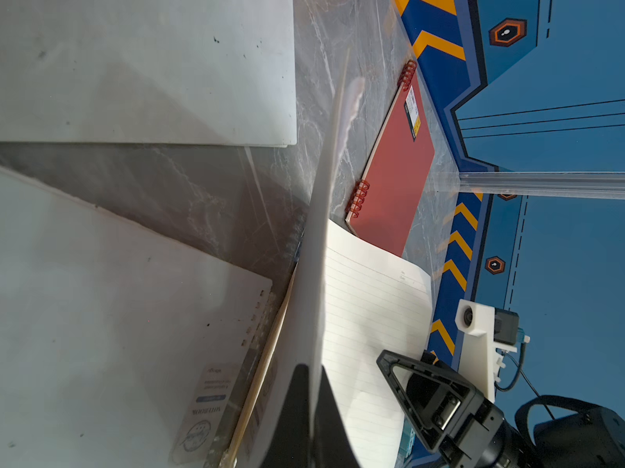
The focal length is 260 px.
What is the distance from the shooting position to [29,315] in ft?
0.389

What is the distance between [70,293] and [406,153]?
16.30 inches

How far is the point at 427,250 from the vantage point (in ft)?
1.896

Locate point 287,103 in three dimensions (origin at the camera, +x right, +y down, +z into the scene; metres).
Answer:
(-0.020, -0.098, 0.208)

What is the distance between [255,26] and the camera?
6.96 inches

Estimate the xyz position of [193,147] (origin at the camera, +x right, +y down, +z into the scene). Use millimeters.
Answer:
(-76, -52, 166)

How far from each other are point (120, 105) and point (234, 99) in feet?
0.220

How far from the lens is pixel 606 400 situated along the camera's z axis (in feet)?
1.766

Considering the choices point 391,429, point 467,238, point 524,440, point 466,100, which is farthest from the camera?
point 467,238

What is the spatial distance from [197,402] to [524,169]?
2.736 ft

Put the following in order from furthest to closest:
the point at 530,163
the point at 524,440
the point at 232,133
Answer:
1. the point at 530,163
2. the point at 524,440
3. the point at 232,133

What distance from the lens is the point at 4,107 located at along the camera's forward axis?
0.102 meters

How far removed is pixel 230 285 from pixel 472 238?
752 mm

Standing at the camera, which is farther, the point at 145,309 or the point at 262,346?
the point at 262,346

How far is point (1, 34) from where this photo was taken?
9.8cm

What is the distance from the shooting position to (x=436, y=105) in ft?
1.796

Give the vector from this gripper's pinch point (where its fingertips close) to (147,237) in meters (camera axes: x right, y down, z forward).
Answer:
(-0.095, -0.047, 0.054)

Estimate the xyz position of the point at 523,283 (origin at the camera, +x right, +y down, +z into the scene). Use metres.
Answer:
(0.525, 0.116, 0.659)

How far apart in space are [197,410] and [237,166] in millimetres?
168

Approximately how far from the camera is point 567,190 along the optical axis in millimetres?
639

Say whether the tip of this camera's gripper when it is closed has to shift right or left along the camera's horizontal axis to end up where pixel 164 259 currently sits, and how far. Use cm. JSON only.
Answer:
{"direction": "left", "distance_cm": 9.0}

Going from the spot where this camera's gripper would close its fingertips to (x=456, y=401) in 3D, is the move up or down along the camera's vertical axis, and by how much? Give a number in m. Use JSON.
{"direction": "down", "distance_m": 0.095}

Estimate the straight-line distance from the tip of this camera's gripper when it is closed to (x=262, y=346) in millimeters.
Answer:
150

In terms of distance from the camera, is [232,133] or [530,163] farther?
[530,163]

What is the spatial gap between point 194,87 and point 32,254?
0.112 meters

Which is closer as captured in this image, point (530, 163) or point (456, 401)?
point (456, 401)

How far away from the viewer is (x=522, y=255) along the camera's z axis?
67.4 cm
